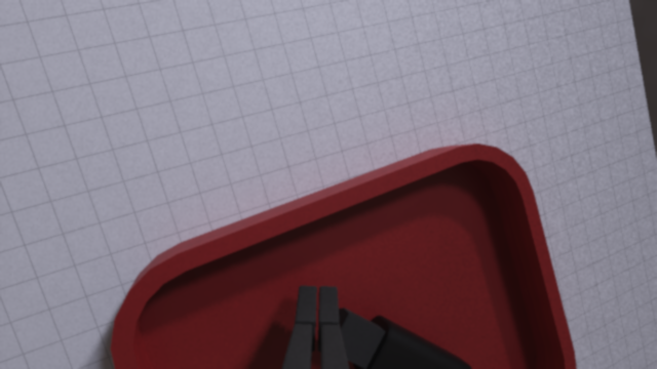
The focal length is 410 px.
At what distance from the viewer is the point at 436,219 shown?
14.6 centimetres

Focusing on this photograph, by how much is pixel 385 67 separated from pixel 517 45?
57mm

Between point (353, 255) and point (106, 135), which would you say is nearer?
point (106, 135)

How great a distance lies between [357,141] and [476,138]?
48mm

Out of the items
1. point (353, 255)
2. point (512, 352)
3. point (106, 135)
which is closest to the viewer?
point (106, 135)

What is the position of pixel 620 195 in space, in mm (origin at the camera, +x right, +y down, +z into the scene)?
(126, 5, 176)

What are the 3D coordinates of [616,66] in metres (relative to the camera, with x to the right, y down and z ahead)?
(0.122, -0.050, 0.172)

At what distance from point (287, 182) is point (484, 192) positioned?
0.241 ft

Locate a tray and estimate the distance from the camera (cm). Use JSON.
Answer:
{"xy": [381, 259], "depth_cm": 14.0}

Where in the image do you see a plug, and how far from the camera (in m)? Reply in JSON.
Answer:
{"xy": [391, 345], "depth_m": 0.126}

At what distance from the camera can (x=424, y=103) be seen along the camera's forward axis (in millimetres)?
146

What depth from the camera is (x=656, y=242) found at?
0.603 feet

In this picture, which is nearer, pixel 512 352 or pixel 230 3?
pixel 230 3

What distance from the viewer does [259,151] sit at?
12.9cm

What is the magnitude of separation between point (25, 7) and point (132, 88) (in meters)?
0.03

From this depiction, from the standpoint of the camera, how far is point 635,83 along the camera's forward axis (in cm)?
17.6

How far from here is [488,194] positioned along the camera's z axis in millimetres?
152

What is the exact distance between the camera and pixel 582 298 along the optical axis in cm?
17.2

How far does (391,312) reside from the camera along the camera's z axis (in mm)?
142
